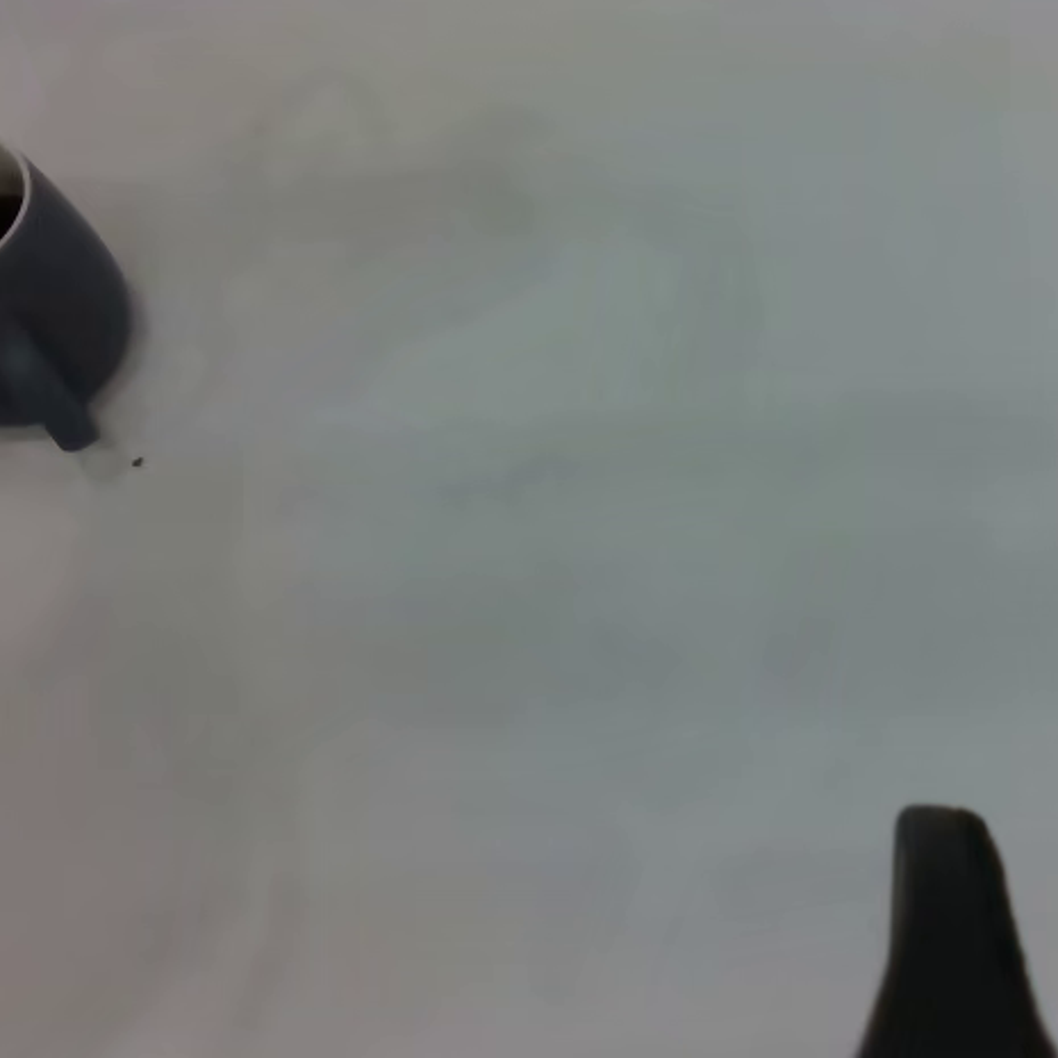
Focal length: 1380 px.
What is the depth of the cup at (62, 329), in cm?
52.5
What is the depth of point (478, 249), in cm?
59.9
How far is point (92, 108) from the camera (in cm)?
64.2
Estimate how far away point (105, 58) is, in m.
0.658
